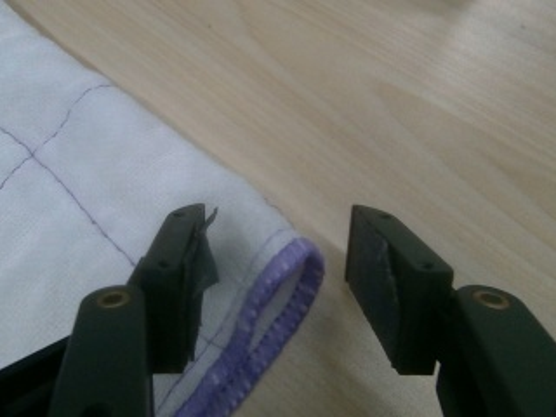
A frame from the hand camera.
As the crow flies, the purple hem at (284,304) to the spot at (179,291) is two inches.
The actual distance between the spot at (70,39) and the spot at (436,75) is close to six inches.
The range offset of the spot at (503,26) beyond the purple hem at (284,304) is two inches.
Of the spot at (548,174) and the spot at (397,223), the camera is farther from the spot at (548,174).
